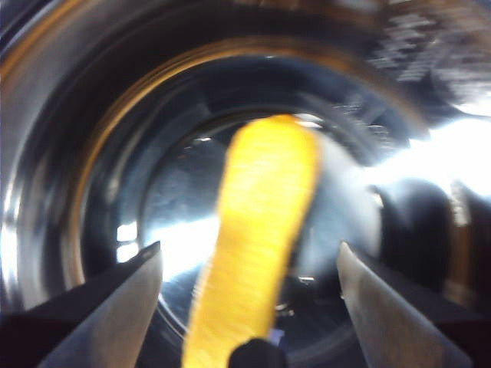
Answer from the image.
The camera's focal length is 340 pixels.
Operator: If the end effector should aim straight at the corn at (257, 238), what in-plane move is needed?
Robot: right by 2 millimetres / up by 4 millimetres
